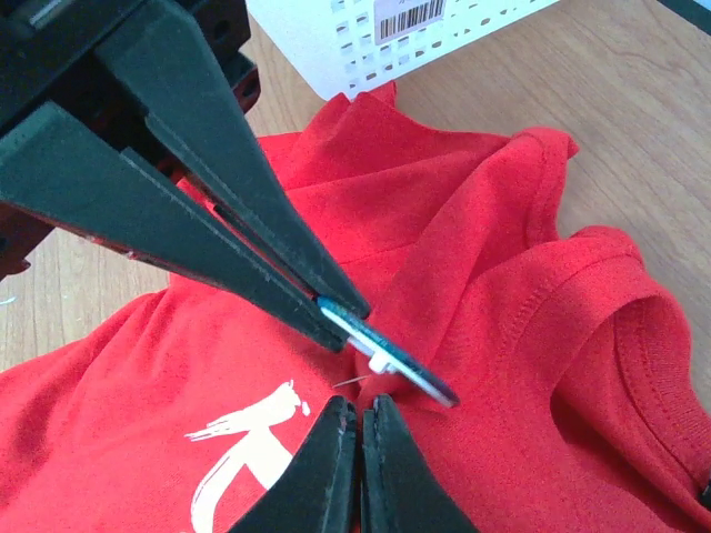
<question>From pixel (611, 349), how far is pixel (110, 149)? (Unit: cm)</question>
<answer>The distance is about 17.1 centimeters.</answer>
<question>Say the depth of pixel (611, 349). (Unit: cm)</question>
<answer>Around 16.0 centimeters.</answer>
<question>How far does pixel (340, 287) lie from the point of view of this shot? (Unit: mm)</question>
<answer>I'd say 101 millimeters.</answer>
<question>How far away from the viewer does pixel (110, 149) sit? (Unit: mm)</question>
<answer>The depth is 81 millimeters.</answer>
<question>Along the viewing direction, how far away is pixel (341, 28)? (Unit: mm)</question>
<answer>Somewhere near 205 millimeters.</answer>
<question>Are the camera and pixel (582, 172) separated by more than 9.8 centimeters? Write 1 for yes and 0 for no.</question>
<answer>1</answer>
